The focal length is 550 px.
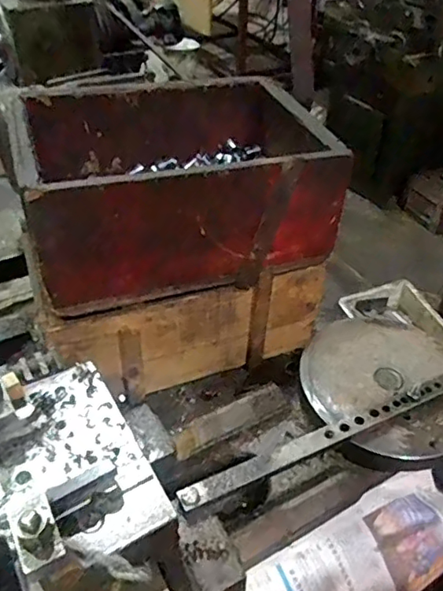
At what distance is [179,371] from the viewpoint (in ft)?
2.416

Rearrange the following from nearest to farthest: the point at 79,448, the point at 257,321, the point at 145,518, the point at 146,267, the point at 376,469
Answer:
the point at 145,518 → the point at 79,448 → the point at 376,469 → the point at 146,267 → the point at 257,321

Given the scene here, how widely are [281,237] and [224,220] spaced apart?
0.080 meters

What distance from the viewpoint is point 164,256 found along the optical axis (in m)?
0.608

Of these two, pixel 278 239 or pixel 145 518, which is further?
pixel 278 239

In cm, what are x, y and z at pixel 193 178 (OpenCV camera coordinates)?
(-2.8, -11.8, 55.7)

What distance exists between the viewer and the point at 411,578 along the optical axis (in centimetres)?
57.3

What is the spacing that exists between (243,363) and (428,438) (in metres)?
0.302

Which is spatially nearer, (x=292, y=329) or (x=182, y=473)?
(x=182, y=473)

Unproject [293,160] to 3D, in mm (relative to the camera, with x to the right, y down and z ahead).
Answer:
(75, -141, 571)

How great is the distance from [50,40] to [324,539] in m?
1.093

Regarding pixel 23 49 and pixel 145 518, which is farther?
pixel 23 49

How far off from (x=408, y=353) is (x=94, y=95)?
1.626ft

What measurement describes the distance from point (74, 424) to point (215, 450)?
0.160 m

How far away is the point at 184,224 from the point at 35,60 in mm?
783

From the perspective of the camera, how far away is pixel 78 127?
716 millimetres

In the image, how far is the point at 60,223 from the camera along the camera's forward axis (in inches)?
20.92

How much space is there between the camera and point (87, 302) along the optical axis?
61.0 cm

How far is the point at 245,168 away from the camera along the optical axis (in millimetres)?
568

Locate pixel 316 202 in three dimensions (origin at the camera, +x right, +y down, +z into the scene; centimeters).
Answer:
(11.1, -10.8, 63.4)

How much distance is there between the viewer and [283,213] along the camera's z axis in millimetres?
623

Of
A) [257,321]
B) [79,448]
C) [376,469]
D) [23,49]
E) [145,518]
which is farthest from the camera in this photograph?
[23,49]

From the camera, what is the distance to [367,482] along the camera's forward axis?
51.9 cm
